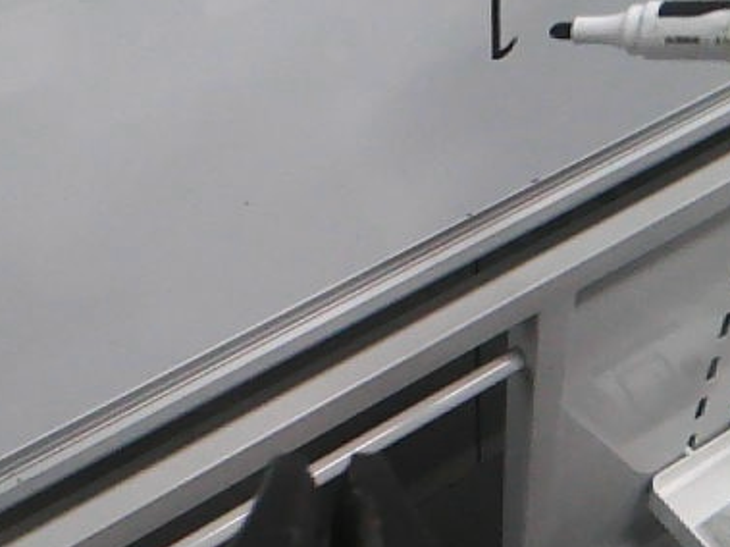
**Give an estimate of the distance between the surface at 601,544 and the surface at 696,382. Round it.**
The distance separating the surface at 601,544 and the surface at 696,382 is roughly 16cm.

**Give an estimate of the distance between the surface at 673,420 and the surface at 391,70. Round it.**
The distance separating the surface at 673,420 and the surface at 391,70 is roughly 39cm.

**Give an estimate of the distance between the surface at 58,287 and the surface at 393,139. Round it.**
The distance separating the surface at 58,287 and the surface at 393,139 is roughly 11cm.

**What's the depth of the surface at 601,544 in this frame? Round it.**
The depth of the surface at 601,544 is 66cm.

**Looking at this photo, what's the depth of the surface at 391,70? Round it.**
The surface at 391,70 appears at a camera distance of 28cm.

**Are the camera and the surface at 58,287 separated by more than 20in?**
No.

